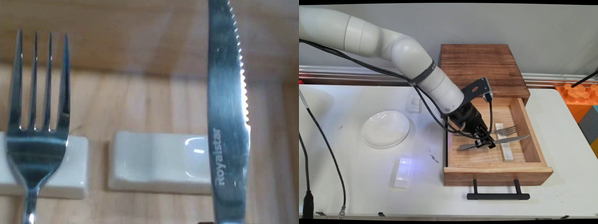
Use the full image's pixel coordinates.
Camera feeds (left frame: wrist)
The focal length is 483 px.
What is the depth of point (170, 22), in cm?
27.3
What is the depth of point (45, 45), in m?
0.284
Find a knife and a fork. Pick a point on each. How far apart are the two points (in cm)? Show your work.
Knife: pixel (229, 134), depth ~ 17.7 cm
Fork: pixel (37, 149), depth ~ 25.7 cm
Offset across the image ~ 8.7 cm
Depth offset = 25.7 - 17.7 = 8.0 cm
Straight-line distance = sqrt(offset across the image**2 + depth offset**2) = sqrt(8.7**2 + 8.0**2) = 11.8 cm
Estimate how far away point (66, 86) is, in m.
0.271
